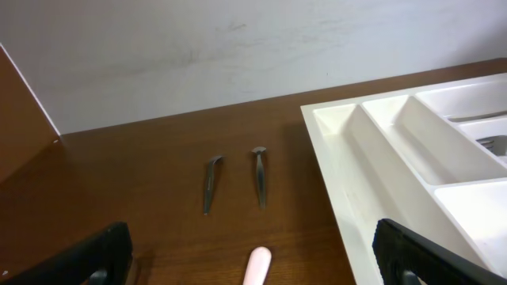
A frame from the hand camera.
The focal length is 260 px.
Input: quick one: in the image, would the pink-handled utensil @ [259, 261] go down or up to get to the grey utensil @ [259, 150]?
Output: up
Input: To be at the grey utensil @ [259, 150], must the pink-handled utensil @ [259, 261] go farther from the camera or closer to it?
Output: farther
